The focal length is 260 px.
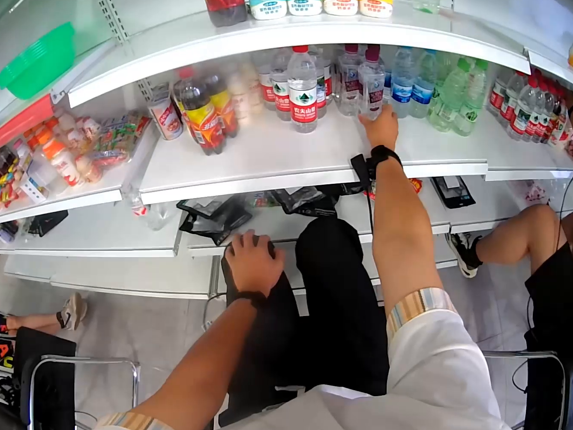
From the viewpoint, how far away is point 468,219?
0.840 m

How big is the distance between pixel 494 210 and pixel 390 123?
2.397ft

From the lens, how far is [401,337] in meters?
0.235

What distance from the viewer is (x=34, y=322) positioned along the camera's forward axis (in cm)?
92.2

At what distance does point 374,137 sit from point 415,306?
404 mm

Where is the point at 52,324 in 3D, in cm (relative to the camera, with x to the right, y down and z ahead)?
(-135.0, 66.7, 98.8)

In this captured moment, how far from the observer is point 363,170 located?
51.7cm

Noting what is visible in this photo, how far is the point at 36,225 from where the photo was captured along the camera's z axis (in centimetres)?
94.1

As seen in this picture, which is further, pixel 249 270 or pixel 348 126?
pixel 348 126

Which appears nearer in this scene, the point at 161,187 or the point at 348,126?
the point at 161,187

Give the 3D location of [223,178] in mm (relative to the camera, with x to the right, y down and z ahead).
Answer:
(-141, -83, 580)

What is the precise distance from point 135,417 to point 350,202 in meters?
0.834

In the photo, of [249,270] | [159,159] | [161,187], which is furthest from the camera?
[159,159]

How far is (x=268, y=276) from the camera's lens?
0.493 m

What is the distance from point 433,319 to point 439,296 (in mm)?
31

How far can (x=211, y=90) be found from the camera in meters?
0.516

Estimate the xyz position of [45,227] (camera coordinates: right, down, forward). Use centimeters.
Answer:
(-124.4, 6.5, 94.5)

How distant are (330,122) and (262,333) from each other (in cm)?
53.7

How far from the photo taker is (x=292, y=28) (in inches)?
11.38

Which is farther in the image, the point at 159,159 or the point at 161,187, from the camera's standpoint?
the point at 159,159

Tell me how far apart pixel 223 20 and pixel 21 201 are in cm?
103.4

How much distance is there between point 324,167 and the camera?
56.2 cm

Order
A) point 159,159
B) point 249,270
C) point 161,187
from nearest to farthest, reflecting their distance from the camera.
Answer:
point 249,270
point 161,187
point 159,159
